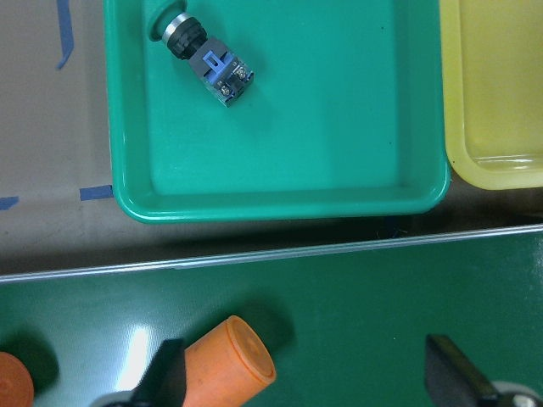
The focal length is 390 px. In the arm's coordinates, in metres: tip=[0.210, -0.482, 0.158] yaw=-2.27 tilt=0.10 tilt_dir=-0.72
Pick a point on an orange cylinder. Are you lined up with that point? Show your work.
Orange cylinder: at (231, 368)
Spot straight below the gripper: (292, 291)
Gap right in the image ~ -0.037 m
Gap up in the image ~ -0.037 m
Image right, in the arm's axes = (cos(yaw), sin(yaw)) = (cos(-2.27), sin(-2.27)) = (-0.644, -0.765)
Image up, in the arm's axes = (-sin(yaw), cos(yaw)) = (0.765, -0.644)
Move = gap right * image right + gap up * image up = -0.037 * (-0.644, -0.765) + (-0.037) * (0.765, -0.644) = (-0.004, 0.052) m
Target = tip + move = (0.210, -0.482) + (-0.004, 0.052) = (0.206, -0.430) m
Distance to move = sqrt((-0.004)**2 + 0.052**2) = 0.052 m
Lined up (within 0.02 m)? 0.052 >= 0.02, so no
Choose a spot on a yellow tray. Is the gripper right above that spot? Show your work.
Yellow tray: at (490, 37)
Spot straight below the gripper: (292, 291)
Gap right in the image ~ 0.163 m
Gap up in the image ~ 0.183 m
Image right, in the arm's axes = (cos(yaw), sin(yaw)) = (cos(-2.27), sin(-2.27)) = (-0.644, -0.765)
Image up, in the arm's axes = (-sin(yaw), cos(yaw)) = (0.765, -0.644)
Move = gap right * image right + gap up * image up = 0.163 * (-0.644, -0.765) + 0.183 * (0.765, -0.644) = (0.035, -0.243) m
Target = tip + move = (0.210, -0.482) + (0.035, -0.243) = (0.245, -0.725) m
Distance to move = sqrt(0.035**2 + (-0.243)**2) = 0.246 m
Lined up (within 0.02 m)? 0.246 >= 0.02, so no
